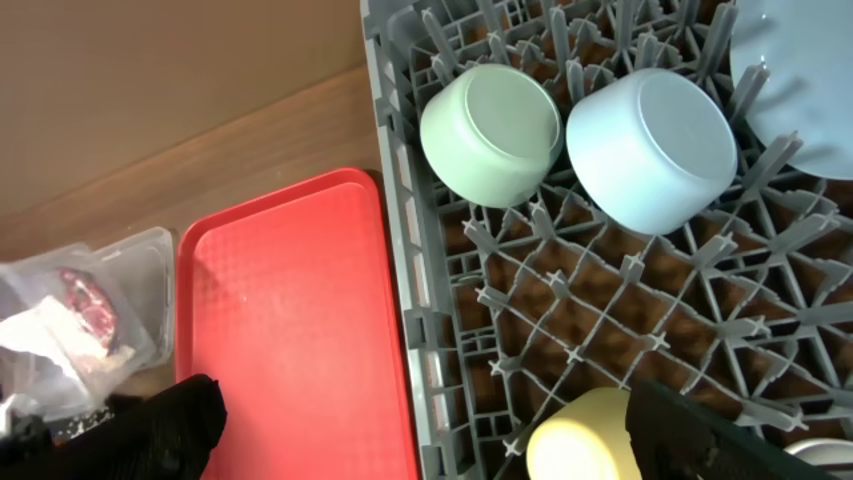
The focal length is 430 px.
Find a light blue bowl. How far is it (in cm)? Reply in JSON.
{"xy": [651, 147], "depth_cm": 26.4}
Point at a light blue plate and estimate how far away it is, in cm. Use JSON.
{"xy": [800, 60], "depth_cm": 29.5}
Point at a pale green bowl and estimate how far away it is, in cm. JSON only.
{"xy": [492, 119], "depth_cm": 32.2}
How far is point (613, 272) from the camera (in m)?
0.357
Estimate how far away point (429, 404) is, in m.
0.310
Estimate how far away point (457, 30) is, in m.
0.461
